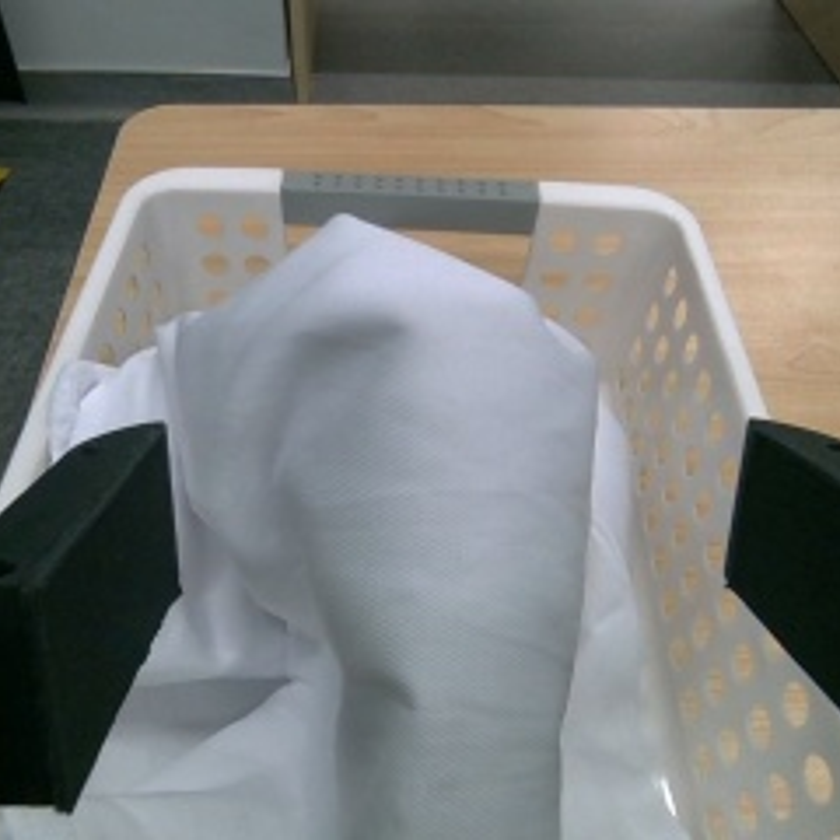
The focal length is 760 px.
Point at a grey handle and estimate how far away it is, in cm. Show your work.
Location: (414, 201)
Opposite edges: (281, 196), (536, 208)
Size in the image = sqrt((536 - 281)**2 + (208 - 196)**2) = 255 px
Physical size ~ 7.9 cm
Distance = focal length * physical size / size in the image = 760 * 7.9 / 255 = 23.5 cm
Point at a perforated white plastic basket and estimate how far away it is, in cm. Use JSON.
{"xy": [775, 775], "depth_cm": 15.5}
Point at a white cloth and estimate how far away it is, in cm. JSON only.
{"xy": [383, 691], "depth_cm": 10.9}
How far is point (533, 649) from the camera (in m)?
0.110
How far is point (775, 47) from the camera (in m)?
1.729
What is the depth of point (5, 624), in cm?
6.3
